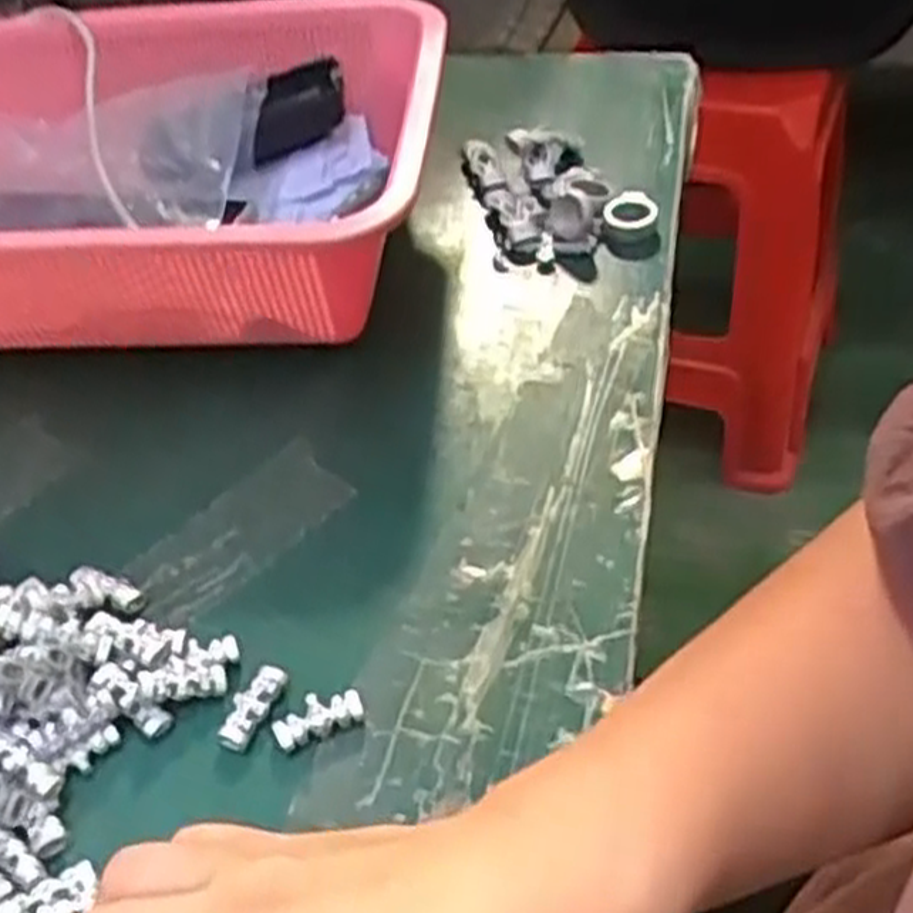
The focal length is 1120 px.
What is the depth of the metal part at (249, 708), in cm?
37.4
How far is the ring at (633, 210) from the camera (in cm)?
55.3
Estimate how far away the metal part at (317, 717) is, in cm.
36.9
